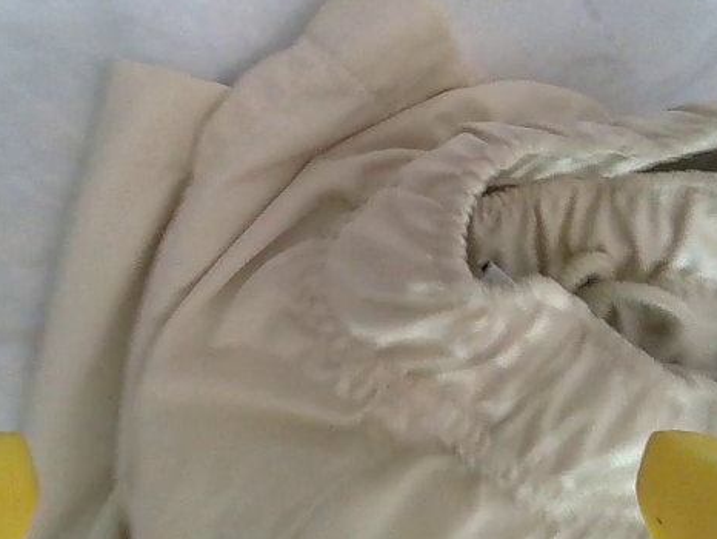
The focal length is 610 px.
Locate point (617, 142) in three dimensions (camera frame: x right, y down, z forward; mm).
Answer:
(56, -28, 132)

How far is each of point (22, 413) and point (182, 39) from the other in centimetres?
9.1

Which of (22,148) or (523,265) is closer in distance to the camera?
(22,148)

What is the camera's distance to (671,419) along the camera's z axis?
0.447 feet

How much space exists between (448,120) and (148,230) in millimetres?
77

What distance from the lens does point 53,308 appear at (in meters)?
0.131

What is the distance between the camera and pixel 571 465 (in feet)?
0.443

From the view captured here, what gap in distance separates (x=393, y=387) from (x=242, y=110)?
2.75 inches

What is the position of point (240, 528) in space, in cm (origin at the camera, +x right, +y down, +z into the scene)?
(-2.5, 5.5, 12.9)

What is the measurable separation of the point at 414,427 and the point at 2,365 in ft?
0.300

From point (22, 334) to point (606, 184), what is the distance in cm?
13.9

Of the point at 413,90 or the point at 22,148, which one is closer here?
the point at 22,148

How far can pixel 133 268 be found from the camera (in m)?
0.136

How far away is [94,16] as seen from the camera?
116 mm

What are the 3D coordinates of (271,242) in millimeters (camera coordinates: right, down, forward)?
(-20, -6, 140)

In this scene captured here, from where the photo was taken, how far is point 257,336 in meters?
0.135

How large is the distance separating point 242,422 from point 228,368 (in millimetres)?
12

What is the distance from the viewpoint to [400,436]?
13.4 cm

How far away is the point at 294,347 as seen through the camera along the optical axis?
134mm

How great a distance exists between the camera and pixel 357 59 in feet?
0.469

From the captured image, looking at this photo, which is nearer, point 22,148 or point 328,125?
point 22,148
